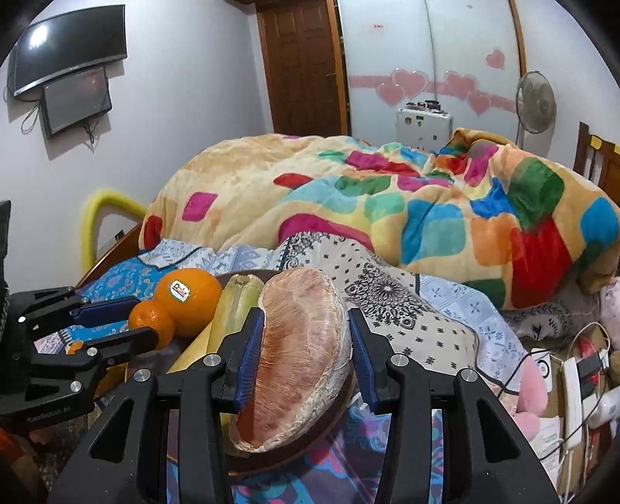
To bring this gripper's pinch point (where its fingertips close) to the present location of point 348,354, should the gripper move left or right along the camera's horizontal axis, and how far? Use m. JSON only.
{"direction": "right", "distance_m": 0.019}

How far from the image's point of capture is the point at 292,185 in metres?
0.518

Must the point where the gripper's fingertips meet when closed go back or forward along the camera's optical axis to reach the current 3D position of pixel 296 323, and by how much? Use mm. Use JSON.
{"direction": "back", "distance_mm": 23}

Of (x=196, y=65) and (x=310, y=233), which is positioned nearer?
(x=310, y=233)

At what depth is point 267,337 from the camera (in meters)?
0.109

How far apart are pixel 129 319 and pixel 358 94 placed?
1.966m

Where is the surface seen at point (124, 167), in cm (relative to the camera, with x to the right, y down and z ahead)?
(-102.2, -51.3, 101.6)

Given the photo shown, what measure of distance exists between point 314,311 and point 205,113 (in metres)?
2.032

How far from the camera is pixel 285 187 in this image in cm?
50.8

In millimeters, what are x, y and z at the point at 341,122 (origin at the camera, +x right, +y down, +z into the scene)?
(306, -1065, 1667)

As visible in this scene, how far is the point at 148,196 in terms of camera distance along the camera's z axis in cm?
124.4

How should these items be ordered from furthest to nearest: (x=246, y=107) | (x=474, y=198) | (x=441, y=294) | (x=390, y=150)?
1. (x=246, y=107)
2. (x=390, y=150)
3. (x=474, y=198)
4. (x=441, y=294)

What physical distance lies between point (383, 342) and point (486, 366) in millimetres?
298

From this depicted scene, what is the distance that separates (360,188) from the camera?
51.6 centimetres

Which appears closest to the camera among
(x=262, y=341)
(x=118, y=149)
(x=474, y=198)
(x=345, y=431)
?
(x=262, y=341)

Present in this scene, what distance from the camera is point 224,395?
0.063 m

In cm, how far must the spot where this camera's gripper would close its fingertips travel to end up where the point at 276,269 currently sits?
19.9

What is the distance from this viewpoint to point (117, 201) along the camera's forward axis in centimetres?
100.2

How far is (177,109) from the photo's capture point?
4.214ft

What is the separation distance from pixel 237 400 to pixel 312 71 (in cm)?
269.1

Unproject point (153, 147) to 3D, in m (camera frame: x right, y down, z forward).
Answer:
(-0.946, -0.692, 1.189)

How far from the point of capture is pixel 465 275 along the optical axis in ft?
1.012

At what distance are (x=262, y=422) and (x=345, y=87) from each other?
1.974m

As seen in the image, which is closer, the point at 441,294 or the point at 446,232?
the point at 441,294

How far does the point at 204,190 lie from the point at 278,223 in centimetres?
28.9

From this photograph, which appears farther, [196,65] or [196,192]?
[196,65]

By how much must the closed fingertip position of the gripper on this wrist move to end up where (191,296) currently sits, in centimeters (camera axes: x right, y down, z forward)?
(-8.7, -0.6, 4.1)
